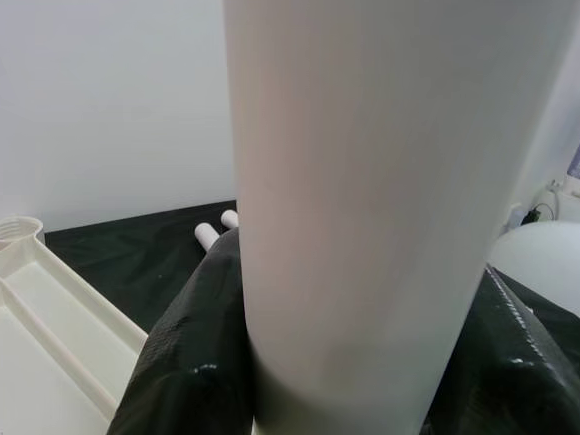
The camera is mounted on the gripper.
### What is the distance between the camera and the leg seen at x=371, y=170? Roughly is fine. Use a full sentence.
Along the camera's viewing axis, the leg seen at x=371, y=170 is 6 cm out.

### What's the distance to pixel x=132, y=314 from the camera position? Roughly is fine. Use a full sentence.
The estimated depth of pixel x=132, y=314 from the camera is 41 cm.

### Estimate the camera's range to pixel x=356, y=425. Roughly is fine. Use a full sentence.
Pixel x=356, y=425 lies at roughly 6 cm from the camera.

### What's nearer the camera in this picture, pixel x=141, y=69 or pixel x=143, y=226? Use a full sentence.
Looking at pixel x=141, y=69 and pixel x=143, y=226, what sits nearer the lens is pixel x=141, y=69.

